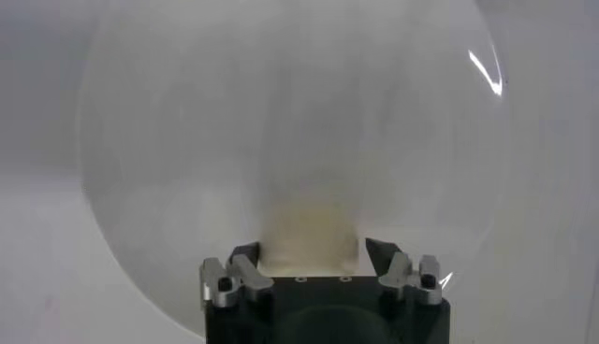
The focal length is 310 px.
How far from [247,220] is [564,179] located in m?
0.31

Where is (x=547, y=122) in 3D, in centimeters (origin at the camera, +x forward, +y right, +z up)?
(28.9, 23.3, 5.2)

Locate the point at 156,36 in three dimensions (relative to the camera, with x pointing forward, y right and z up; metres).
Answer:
(0.193, -0.091, 0.089)

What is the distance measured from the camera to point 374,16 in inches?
8.99

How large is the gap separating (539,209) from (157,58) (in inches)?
14.18

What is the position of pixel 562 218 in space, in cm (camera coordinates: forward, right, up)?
(31.0, 26.4, -4.1)

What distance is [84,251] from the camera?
213 mm

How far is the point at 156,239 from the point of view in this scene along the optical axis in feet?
0.70

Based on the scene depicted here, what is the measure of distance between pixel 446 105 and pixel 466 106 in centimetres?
1.7

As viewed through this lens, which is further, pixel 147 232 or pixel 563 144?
pixel 563 144

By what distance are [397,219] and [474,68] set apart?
13.5 cm

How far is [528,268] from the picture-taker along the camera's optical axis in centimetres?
30.8

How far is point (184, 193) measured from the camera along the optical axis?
0.712 ft

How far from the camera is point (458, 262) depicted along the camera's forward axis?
282 millimetres

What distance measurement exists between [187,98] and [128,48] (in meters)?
0.04

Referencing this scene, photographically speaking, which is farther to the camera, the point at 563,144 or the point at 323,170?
the point at 563,144

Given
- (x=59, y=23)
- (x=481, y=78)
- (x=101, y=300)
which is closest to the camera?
(x=59, y=23)

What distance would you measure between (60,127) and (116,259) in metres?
0.09

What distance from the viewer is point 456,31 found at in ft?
0.77

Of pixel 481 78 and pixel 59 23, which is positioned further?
pixel 481 78

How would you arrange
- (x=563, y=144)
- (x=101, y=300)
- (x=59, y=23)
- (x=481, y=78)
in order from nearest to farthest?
1. (x=59, y=23)
2. (x=101, y=300)
3. (x=481, y=78)
4. (x=563, y=144)

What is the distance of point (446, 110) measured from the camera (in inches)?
9.99

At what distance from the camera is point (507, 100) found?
272 mm
